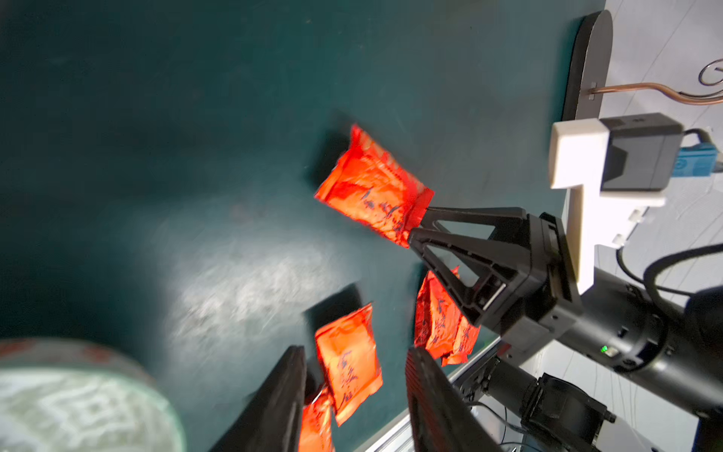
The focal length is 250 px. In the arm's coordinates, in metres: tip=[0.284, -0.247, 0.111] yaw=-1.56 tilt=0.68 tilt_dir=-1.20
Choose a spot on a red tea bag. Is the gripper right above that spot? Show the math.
Red tea bag: pixel (312, 418)
Spot straight below the gripper: (269, 268)
Gap right in the picture ≈ 0.017 m
Gap up in the picture ≈ -0.113 m
Picture right, in the arm's axes = (cos(yaw), sin(yaw)) = (cos(-1.56), sin(-1.56)) = (0.011, -1.000)
Picture up, in the arm's axes = (-sin(yaw), cos(yaw)) = (1.000, 0.011)
Move = gap right * picture right + gap up * picture up = 0.017 * (0.011, -1.000) + (-0.113) * (1.000, 0.011) = (-0.113, -0.018) m
Target = tip + move = (0.284, -0.247) + (-0.113, -0.018) = (0.171, -0.265) m
Distance to move = sqrt((-0.113)^2 + (-0.018)^2) = 0.114 m
Lined up (within 0.02 m)? 0.114 >= 0.02, so no
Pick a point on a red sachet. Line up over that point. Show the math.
Red sachet: pixel (370, 189)
Spot straight below the gripper: (269, 268)
Gap right in the picture ≈ 0.065 m
Gap up in the picture ≈ 0.048 m
Picture right, in the arm's axes = (cos(yaw), sin(yaw)) = (cos(-1.56), sin(-1.56)) = (0.011, -1.000)
Picture up, in the arm's axes = (-sin(yaw), cos(yaw)) = (1.000, 0.011)
Move = gap right * picture right + gap up * picture up = 0.065 * (0.011, -1.000) + 0.048 * (1.000, 0.011) = (0.049, -0.064) m
Target = tip + move = (0.284, -0.247) + (0.049, -0.064) = (0.333, -0.311) m
Distance to move = sqrt(0.049^2 + (-0.064)^2) = 0.081 m
Lined up to begin with (within 0.02 m)? 0.081 >= 0.02, so no
